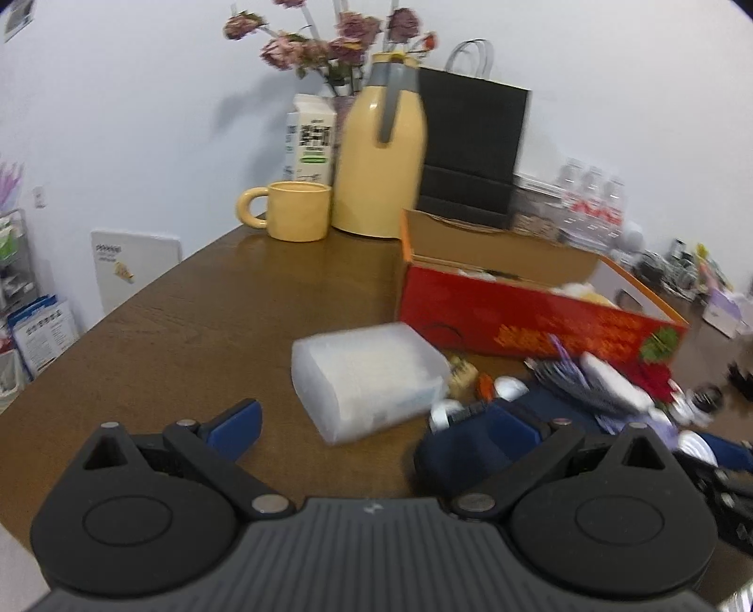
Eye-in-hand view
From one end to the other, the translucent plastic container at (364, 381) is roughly 9.6 cm.
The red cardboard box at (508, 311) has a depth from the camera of 27.4 cm.
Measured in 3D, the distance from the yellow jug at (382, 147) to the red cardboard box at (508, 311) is 34.3 cm.
